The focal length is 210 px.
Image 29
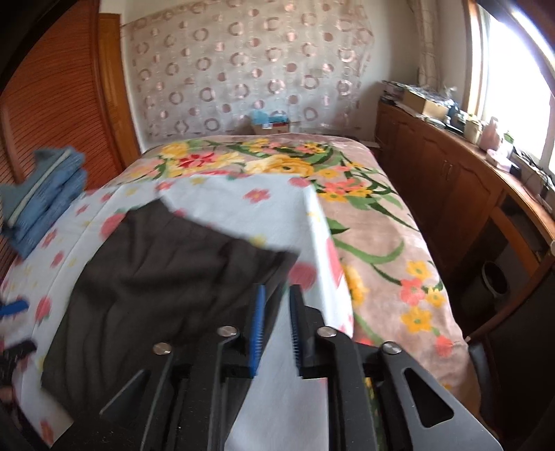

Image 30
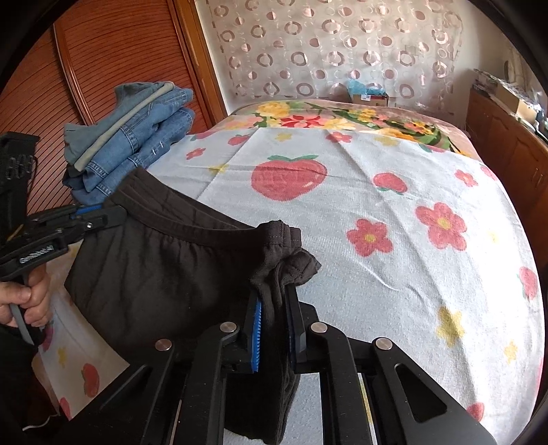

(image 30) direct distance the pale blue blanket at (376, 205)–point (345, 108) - 1091 mm
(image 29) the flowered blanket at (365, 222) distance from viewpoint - 651 mm
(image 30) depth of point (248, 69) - 1539 mm
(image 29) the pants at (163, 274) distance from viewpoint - 192 mm
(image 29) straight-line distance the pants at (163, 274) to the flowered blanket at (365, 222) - 613 mm
